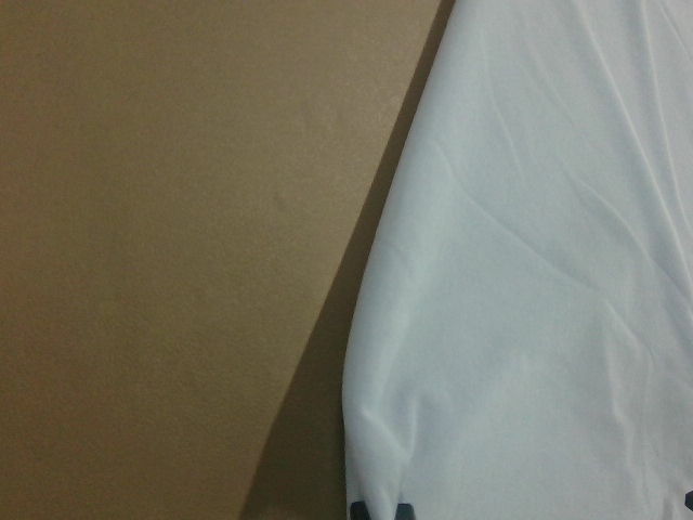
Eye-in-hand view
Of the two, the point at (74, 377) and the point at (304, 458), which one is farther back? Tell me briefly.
It's the point at (304, 458).
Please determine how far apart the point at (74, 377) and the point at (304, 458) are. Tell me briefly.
Close to 7.4 centimetres.
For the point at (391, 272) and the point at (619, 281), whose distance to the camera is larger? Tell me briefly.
The more distant is the point at (619, 281).
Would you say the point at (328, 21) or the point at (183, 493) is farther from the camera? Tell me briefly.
The point at (328, 21), it's more distant.
